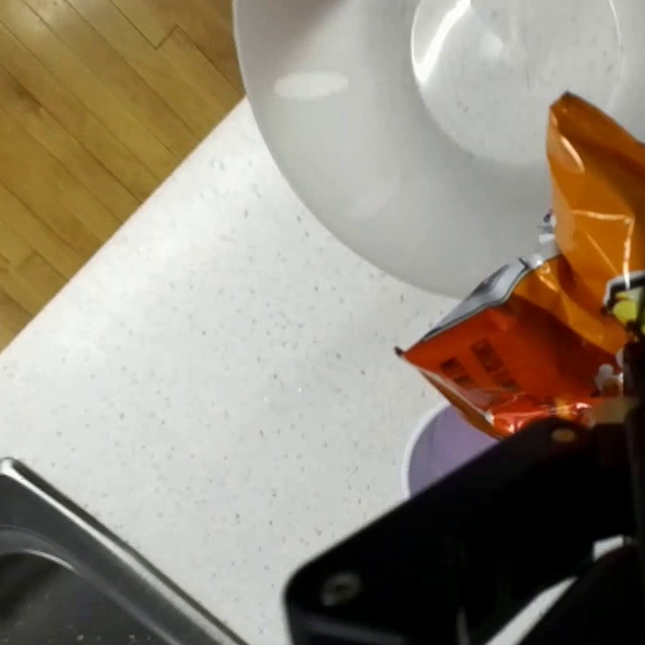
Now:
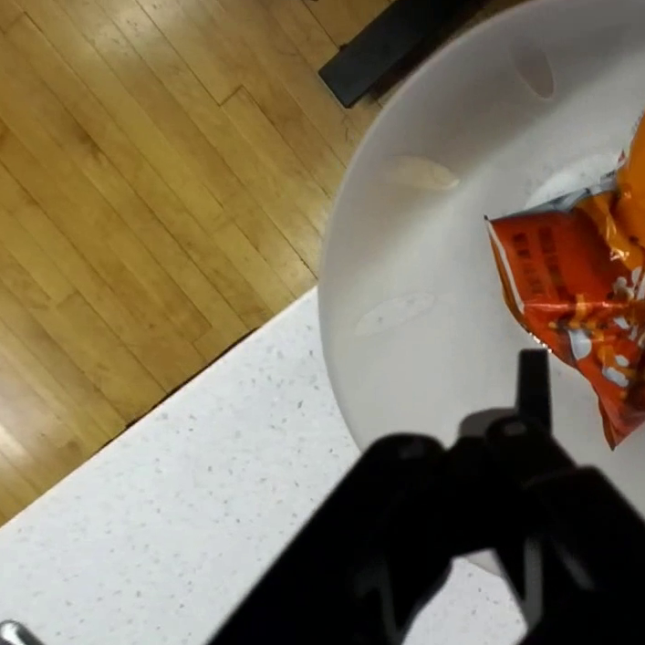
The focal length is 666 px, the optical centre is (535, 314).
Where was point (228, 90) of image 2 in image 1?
[163, 32]
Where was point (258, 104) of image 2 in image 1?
[195, 43]
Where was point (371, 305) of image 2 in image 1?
[285, 61]
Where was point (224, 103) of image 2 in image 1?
[161, 45]
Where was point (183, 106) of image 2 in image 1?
[119, 51]
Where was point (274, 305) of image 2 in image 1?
hidden
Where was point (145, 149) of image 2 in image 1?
[86, 99]
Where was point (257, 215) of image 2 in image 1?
hidden
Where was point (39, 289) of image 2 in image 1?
out of view
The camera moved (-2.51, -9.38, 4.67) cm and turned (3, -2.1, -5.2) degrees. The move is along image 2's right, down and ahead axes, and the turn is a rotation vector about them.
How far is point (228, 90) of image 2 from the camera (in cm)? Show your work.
Match in image 1: (163, 32)
Lens distortion: small
With the camera's turn undone = (163, 32) rotated by (-3, 2.1, 5.2) degrees = (226, 47)
Shift in y = 47 - 90 = -43 px
Pixels from centre = 47 - 314 = -267 px
Depth = (focal length * move down - pixels from centre * move ahead) / shift = (666 * (-9.38) - (-267) * 4.67) / (-43) = (-6247.08 - (-1246.89)) / (-43) = -5000.19 / (-43) = 116.3 cm
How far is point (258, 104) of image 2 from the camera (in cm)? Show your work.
Match in image 1: (195, 43)
Lens distortion: small
With the camera's turn undone = (195, 43) rotated by (-3, 2.1, 5.2) degrees = (255, 60)
Shift in y = 60 - 104 = -44 px
Pixels from centre = 60 - 314 = -254 px
Depth = (focal length * move down - pixels from centre * move ahead) / shift = (666 * (-9.38) - (-254) * 4.67) / (-44) = (-6247.08 - (-1186.18)) / (-44) = -5060.9 / (-44) = 115.0 cm
